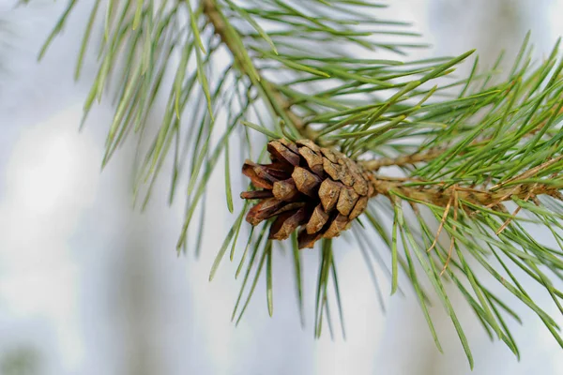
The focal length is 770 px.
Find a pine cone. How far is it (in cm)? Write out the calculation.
Location: (306, 191)
Edges: (240, 194), (372, 195)
Size in pixels = √((372 − 240)² + (195 − 194)²) = 132 px
Real size ≈ 4.3 cm
Depth = focal length × real size ÷ size in pixels = 770 × 4.3 ÷ 132 = 25.1 cm
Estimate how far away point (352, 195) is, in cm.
25.1
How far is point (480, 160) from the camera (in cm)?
25.3
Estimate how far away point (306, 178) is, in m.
0.245
